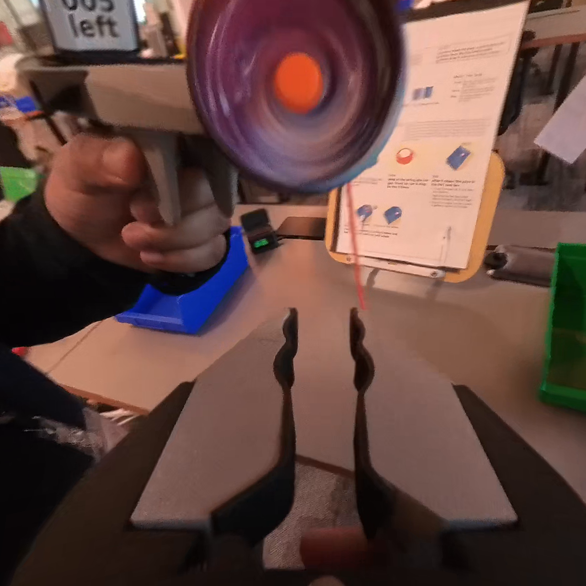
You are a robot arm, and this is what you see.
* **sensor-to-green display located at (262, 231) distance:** 100.1 cm
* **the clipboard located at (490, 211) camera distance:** 66.3 cm
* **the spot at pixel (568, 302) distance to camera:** 63.6 cm
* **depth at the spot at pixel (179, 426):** 8.0 cm
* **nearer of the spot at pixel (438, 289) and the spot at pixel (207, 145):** the spot at pixel (207, 145)
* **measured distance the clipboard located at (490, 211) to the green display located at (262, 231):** 54.8 cm
